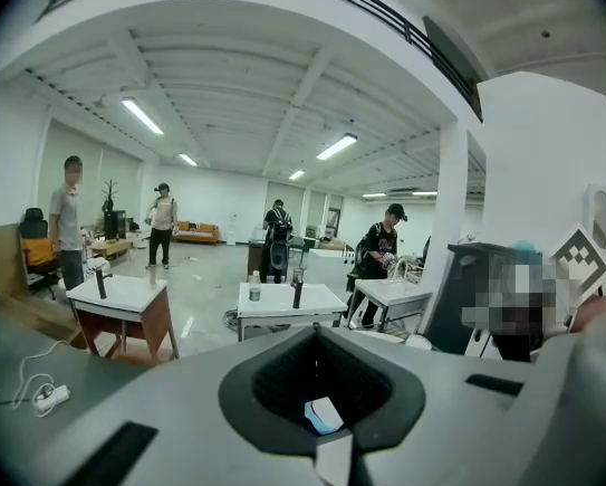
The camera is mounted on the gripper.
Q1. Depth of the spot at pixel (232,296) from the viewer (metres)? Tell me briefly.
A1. Maybe 2.66 metres.

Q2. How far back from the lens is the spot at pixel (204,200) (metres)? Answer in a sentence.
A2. It's roughly 5.24 metres from the lens.

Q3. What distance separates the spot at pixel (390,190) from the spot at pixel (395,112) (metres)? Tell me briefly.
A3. About 3.86 metres apart.

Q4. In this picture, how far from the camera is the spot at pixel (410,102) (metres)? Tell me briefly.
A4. About 1.55 metres from the camera.

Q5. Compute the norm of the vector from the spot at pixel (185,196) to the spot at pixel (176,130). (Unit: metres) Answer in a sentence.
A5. It comes to 2.73 metres.

